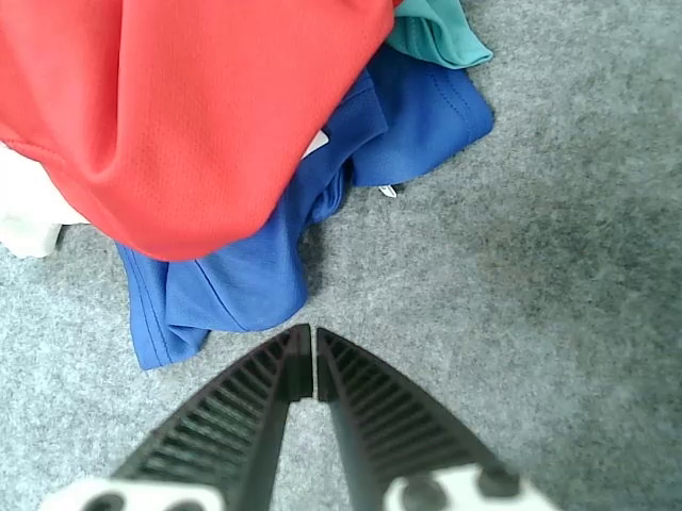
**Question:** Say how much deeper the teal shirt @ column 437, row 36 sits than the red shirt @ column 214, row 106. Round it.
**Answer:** 8 cm

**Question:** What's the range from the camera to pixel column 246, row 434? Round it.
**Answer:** 9 cm

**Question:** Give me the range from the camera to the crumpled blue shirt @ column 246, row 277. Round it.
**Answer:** 23 cm

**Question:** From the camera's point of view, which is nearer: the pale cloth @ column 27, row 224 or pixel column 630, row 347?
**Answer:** Pixel column 630, row 347

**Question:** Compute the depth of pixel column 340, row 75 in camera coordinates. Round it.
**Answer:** 14 cm

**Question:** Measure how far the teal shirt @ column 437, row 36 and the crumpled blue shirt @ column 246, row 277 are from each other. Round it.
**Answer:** 14 cm

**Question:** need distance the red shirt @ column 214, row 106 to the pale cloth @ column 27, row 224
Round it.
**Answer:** 19 cm

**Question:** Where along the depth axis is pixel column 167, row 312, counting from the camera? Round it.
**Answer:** 25 cm

